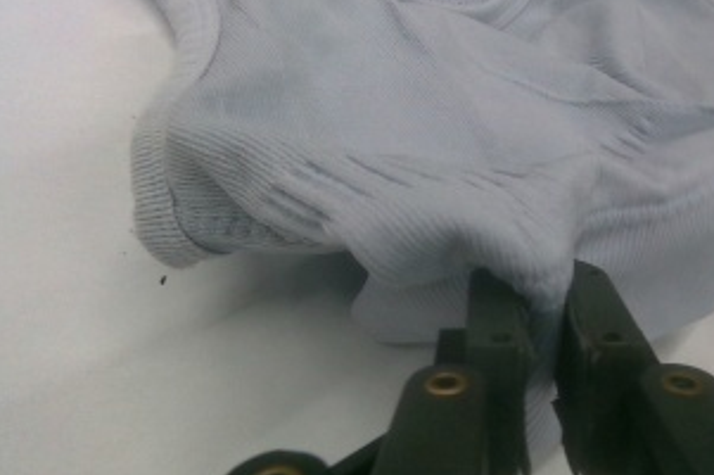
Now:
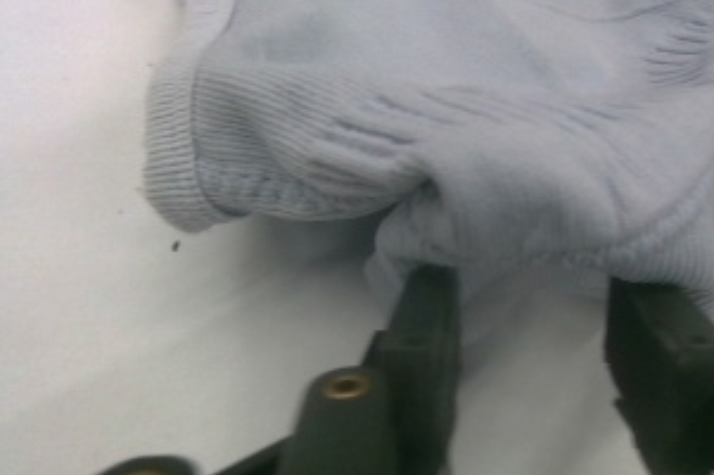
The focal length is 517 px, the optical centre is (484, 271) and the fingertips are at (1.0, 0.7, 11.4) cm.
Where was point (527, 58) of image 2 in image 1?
[476, 132]
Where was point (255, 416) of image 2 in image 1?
[235, 421]
